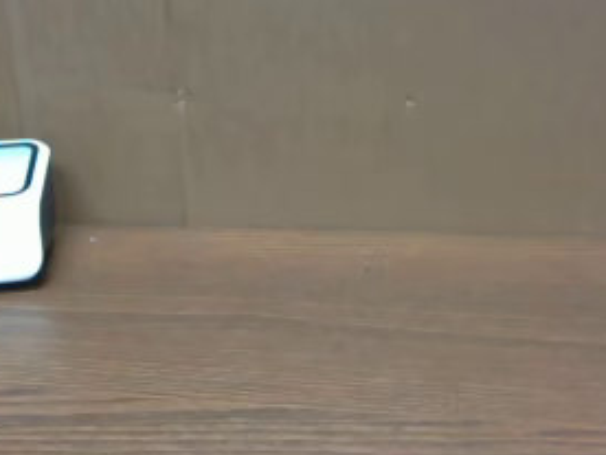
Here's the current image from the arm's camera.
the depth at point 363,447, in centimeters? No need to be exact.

38 centimeters

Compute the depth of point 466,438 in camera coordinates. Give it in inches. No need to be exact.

15 inches

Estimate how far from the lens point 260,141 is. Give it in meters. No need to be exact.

0.62 meters

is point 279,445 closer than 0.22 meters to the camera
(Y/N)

N

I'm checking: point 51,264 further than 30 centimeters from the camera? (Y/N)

Y

